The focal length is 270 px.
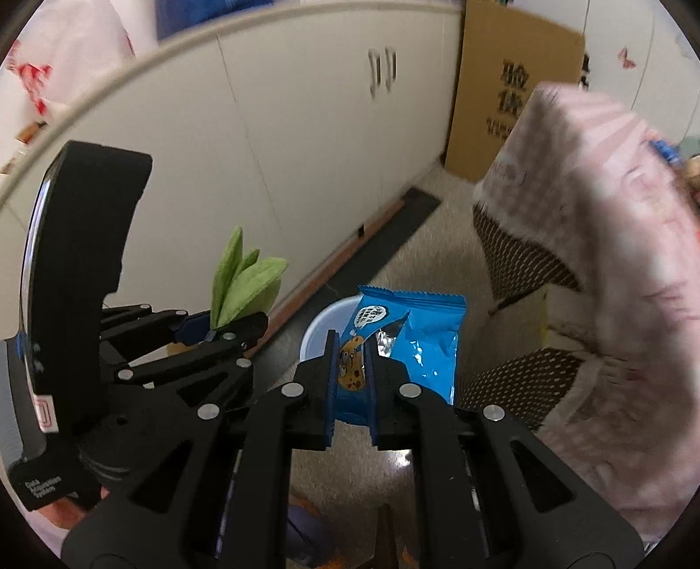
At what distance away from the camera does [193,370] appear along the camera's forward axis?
96mm

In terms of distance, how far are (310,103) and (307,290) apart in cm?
56.1

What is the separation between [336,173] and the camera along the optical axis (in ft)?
2.11

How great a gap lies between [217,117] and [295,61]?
0.18m

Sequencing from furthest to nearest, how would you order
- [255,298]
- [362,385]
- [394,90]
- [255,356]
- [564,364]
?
[255,356] > [394,90] > [564,364] > [255,298] > [362,385]

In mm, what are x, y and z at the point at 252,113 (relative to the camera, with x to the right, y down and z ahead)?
(-166, -286, 372)

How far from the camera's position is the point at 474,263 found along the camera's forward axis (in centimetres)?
88.5

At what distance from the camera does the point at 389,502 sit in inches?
21.18

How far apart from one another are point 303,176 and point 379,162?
12.04 inches

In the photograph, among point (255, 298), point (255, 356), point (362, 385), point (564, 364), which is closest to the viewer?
point (362, 385)

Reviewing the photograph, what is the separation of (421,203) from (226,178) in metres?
0.82

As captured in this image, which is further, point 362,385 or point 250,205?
point 250,205

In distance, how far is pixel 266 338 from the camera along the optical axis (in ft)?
2.62

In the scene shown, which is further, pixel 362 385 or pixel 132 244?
pixel 132 244

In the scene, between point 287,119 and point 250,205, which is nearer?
point 287,119

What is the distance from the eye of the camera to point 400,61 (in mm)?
535

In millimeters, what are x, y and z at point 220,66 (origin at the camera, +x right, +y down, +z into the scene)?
(-193, -317, 270)

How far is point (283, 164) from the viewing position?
500 mm

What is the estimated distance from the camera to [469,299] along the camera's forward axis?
819 mm

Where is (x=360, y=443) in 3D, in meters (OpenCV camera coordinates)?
(0.027, 0.418, 0.632)

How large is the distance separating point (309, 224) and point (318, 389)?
25.18 inches

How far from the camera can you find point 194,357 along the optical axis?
0.10 m

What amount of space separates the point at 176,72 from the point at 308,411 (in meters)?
0.42
